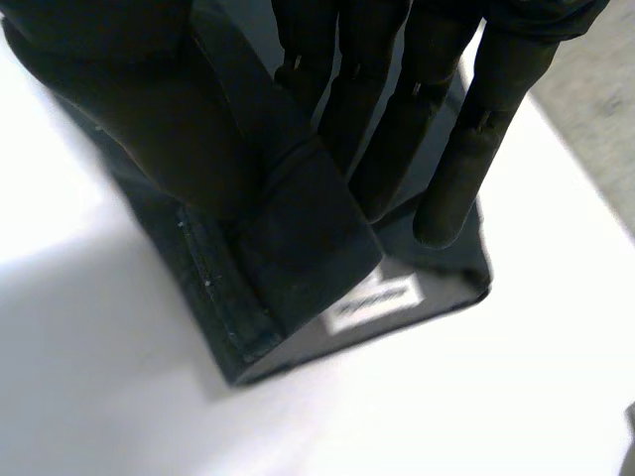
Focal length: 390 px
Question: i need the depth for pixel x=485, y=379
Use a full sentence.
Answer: Pixel x=485, y=379 is at a depth of 28.8 cm.

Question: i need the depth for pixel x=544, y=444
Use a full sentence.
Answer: Pixel x=544, y=444 is at a depth of 29.7 cm.

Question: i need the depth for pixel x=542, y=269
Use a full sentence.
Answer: Pixel x=542, y=269 is at a depth of 40.5 cm.

